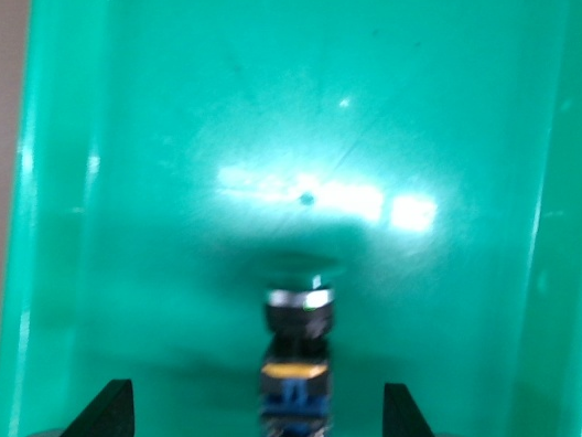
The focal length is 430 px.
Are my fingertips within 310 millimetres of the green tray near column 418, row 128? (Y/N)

Y.

